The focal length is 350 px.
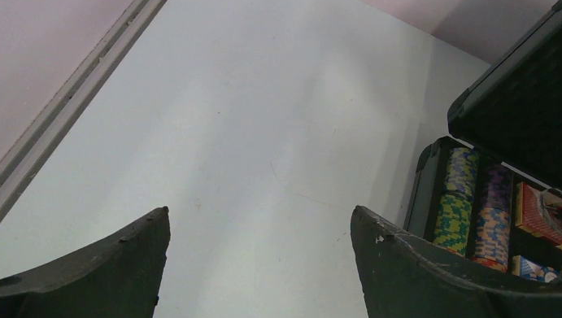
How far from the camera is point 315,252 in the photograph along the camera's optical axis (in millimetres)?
410

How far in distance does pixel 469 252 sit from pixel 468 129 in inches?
6.15

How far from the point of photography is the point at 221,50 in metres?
0.497

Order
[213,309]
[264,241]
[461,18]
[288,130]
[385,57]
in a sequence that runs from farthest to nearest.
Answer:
[461,18] > [385,57] > [288,130] > [264,241] > [213,309]

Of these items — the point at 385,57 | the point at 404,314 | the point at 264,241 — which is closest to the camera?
the point at 404,314

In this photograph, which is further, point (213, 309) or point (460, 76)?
point (460, 76)

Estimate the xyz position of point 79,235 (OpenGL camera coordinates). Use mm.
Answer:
(-208, -79, -346)

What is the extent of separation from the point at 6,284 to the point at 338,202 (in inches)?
15.80

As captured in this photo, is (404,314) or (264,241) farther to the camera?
(264,241)

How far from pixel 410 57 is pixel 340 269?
1.256ft

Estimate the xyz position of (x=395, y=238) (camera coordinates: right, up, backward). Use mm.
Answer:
(34, -23, -104)

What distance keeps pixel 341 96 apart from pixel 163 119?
0.834 feet

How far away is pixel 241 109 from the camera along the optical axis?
465mm

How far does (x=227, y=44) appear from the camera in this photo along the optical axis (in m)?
0.504

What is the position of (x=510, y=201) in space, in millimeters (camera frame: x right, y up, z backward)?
(283, -53, -443)

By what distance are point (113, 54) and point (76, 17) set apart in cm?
5.8

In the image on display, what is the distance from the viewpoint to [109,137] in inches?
15.68

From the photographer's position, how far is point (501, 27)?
61.9 cm

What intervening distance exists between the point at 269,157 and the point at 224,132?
0.065 m

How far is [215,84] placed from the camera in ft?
1.539

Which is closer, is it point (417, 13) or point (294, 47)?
point (294, 47)

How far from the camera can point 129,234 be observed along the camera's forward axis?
0.107 m

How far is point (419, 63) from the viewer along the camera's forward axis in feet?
1.966
